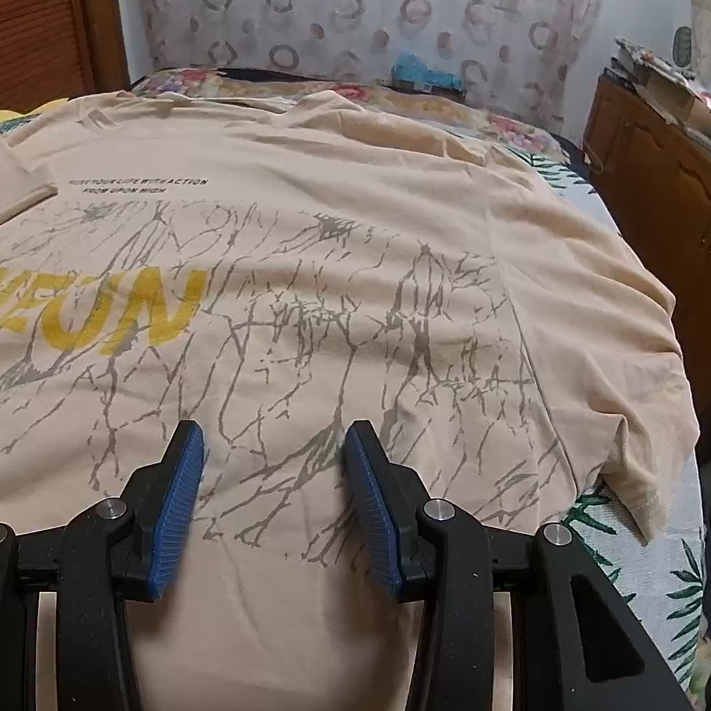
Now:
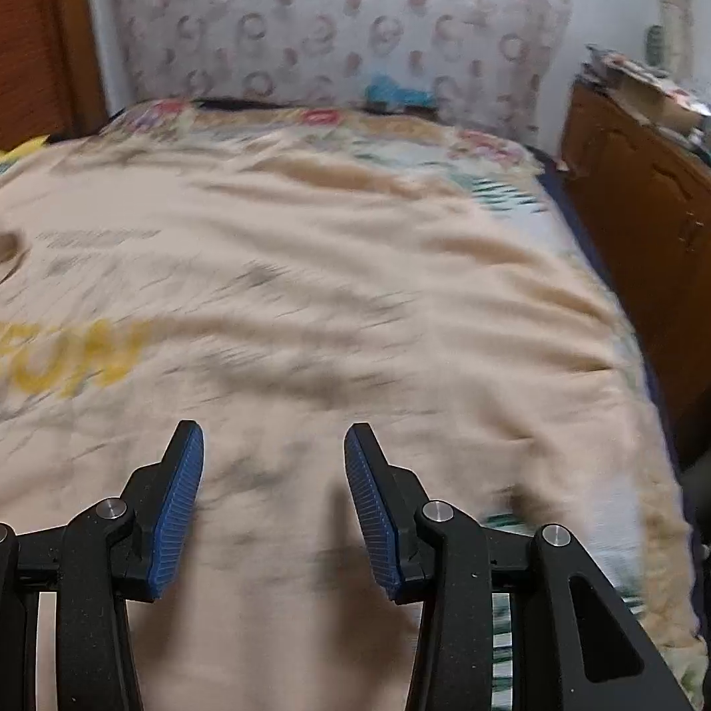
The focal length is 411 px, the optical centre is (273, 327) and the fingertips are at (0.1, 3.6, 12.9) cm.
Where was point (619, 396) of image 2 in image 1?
[683, 380]
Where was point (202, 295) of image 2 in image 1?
[267, 246]
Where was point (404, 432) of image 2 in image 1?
[497, 402]
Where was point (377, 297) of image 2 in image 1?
[456, 258]
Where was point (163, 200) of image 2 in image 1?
[211, 150]
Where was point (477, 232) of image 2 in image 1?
[550, 203]
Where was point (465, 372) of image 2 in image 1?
[552, 342]
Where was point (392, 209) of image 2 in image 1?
[462, 172]
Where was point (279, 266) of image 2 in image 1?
[347, 220]
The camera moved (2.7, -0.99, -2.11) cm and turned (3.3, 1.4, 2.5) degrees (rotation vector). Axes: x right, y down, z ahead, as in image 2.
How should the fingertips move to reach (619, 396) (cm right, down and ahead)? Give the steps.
Same point in image 1: (683, 380)
Lens distortion: too large to triangulate
Depth by eye ≈ 15.2 cm
Right of the camera ≈ 17.8 cm
Down from the camera ≈ 3.6 cm
Offset = (right, down, depth) − fingertips = (17.8, 3.6, 15.2) − (0.1, 3.6, 12.9) = (17.7, 0.0, 2.3) cm
Between the fingers? no
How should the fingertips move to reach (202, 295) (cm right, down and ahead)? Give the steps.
Same point in image 1: (267, 246)
Lens distortion: small
Corrected for the turn = (267, 246) rotated by (-3.3, -1.4, -2.5) degrees = (254, 271)
Disparity in x = 254 − 202 = 52 px
Pixels from centre = 254 − 273 = -19 px
Depth = (focal length × move right − pixels from centre × move ahead) / disparity = (411 × 2.7 − (-19) × (-2.11)) / 52 = (1109.7 − 40.09) / 52 = 1069.61 / 52 = 20.6 cm
Right of the camera = (x − centre x) × depth / focal length = (202 − 273) × 20.6 / 411 = -3.6 cm
Down from the camera = (y − centre y) × depth / focal length = (295 − 327) × 20.6 / 411 = -1.6 cm
Offset = (right, down, depth) − fingertips = (-3.6, -1.6, 20.6) − (0.1, 3.6, 12.9) = (-3.7, -5.2, 7.7) cm
Between the fingers? no
